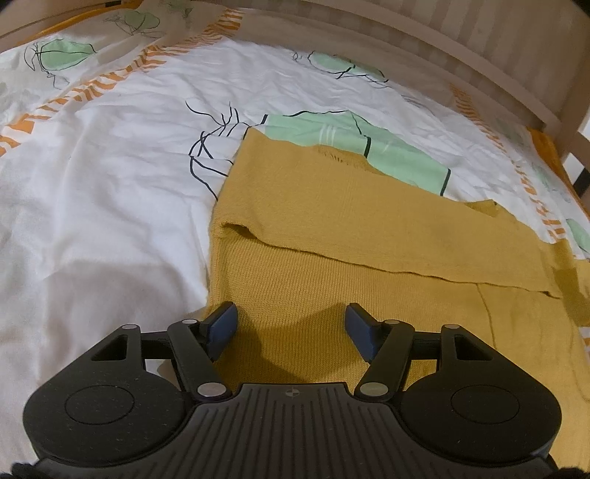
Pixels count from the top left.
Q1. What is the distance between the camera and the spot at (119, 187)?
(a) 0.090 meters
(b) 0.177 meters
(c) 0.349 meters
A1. b

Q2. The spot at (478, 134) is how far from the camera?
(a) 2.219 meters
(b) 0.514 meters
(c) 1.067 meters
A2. b

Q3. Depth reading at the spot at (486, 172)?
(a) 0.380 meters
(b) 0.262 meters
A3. a

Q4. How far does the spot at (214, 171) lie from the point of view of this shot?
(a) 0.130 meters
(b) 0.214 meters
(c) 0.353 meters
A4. b

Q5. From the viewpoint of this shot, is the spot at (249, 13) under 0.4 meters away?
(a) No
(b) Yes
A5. a

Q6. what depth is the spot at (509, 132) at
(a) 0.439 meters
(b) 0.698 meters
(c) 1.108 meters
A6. b

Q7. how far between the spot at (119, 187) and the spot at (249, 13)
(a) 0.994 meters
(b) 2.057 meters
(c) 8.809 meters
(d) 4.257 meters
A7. a

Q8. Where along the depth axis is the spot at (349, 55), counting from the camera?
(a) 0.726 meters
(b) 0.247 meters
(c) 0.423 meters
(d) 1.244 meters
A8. a

